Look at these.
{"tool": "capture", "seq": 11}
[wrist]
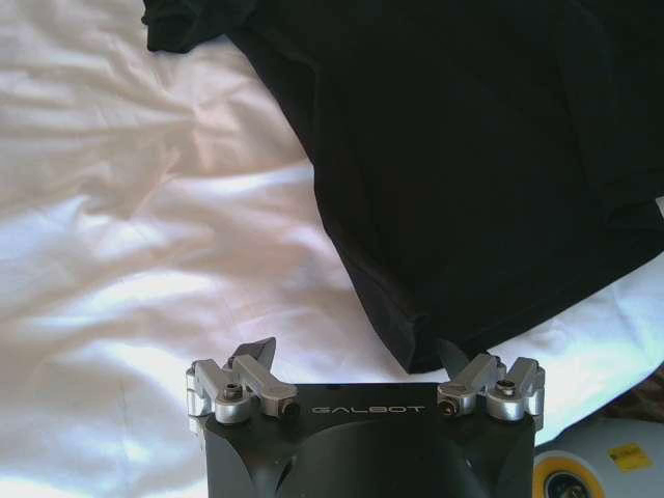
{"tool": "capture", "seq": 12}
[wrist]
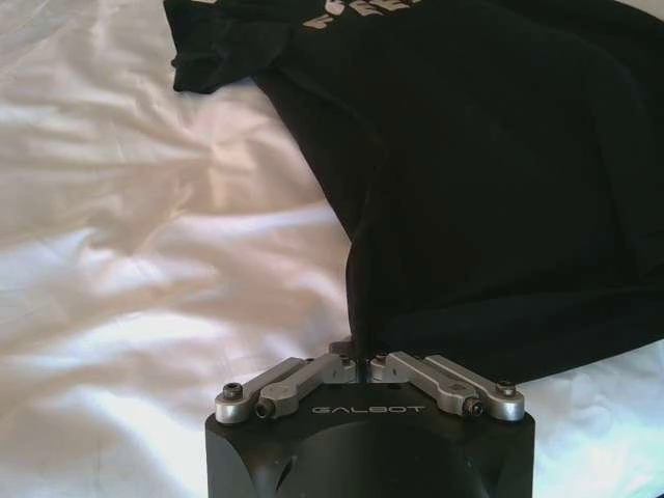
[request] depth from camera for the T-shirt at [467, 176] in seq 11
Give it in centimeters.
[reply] Approximately 28.7 centimeters
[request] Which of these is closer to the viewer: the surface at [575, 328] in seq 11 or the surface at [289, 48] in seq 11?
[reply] The surface at [575, 328] in seq 11
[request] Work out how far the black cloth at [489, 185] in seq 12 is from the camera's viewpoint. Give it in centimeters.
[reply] Approximately 28.6 centimeters
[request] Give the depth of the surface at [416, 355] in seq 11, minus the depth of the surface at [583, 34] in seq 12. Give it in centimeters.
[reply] -15.7 centimeters
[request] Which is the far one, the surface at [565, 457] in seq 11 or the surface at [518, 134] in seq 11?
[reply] The surface at [565, 457] in seq 11
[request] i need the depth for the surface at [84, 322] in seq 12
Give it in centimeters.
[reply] Approximately 26.2 centimeters
